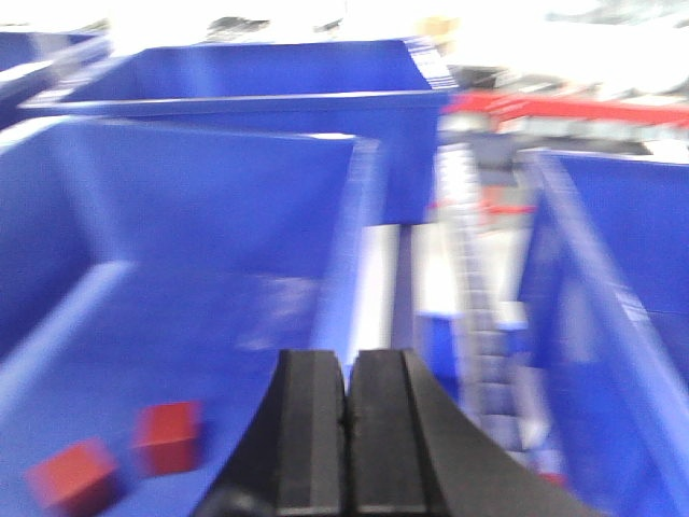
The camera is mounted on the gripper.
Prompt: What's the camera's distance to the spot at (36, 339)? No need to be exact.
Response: Maybe 50 centimeters.

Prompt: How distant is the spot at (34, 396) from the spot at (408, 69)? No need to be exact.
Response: Approximately 70 centimeters.

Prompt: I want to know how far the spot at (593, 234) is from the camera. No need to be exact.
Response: 56 centimeters, roughly.

